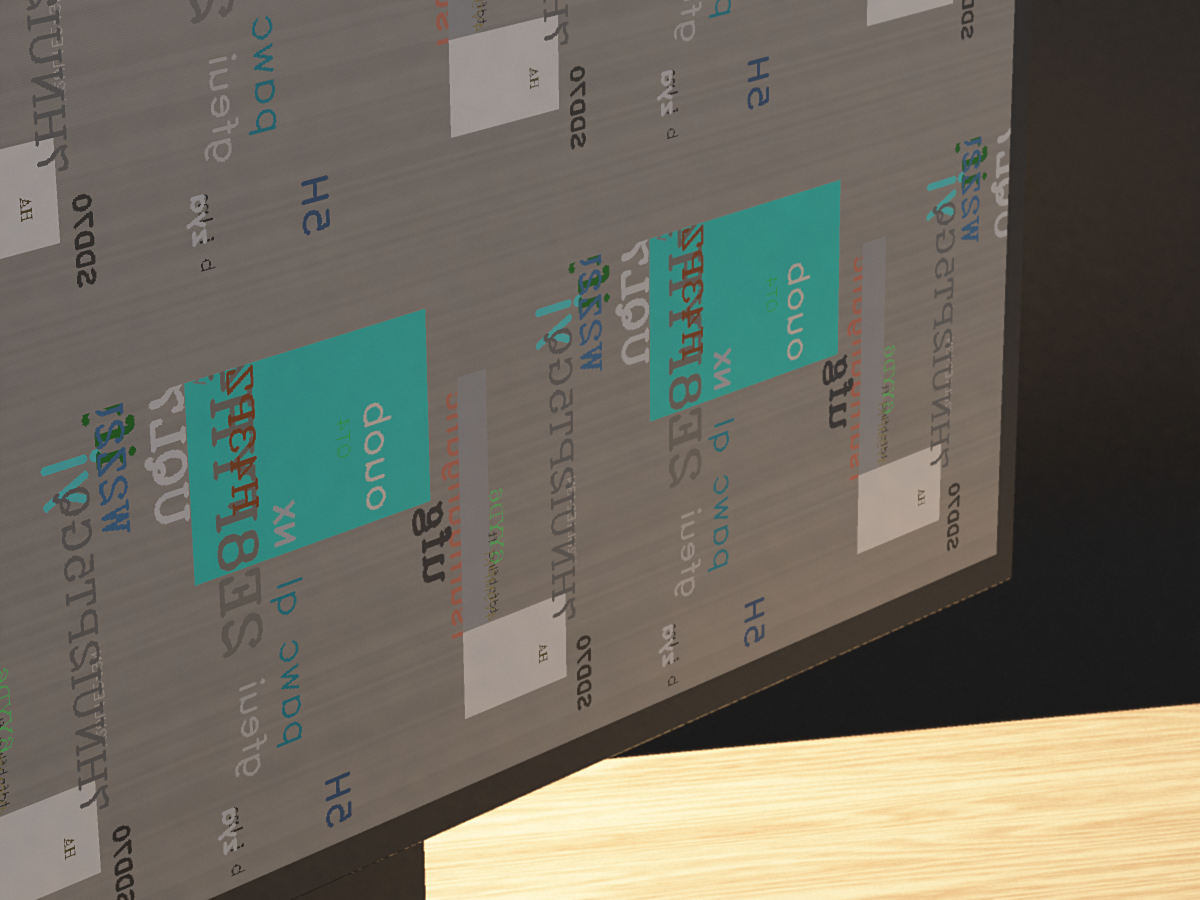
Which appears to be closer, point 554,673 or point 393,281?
point 393,281

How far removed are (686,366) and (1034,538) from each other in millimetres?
620

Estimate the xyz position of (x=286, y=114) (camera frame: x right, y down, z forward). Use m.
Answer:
(-0.078, -0.083, 0.874)

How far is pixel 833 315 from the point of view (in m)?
1.049

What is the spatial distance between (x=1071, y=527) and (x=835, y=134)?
1.977 feet

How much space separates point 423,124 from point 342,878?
213mm

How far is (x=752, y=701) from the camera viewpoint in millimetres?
1598

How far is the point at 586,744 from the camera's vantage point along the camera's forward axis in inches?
39.98

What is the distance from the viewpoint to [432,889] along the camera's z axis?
1236 mm

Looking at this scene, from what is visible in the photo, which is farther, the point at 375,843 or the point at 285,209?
the point at 375,843

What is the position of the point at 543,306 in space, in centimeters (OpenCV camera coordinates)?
(-1.5, -3.9, 95.7)

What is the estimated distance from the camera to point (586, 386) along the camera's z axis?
0.978 metres

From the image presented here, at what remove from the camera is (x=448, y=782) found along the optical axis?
0.976 meters

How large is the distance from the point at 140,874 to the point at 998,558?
1.156ft

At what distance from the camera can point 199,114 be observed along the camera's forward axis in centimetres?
85.4

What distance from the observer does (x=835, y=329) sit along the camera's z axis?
1.051 m

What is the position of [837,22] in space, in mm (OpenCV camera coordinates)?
(69, -124, 1017)

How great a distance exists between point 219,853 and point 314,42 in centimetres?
21.3

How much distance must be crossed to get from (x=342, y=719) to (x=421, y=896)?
0.079 meters

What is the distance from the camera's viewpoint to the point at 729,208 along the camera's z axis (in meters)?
1.003

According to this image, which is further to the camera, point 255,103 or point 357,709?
point 357,709
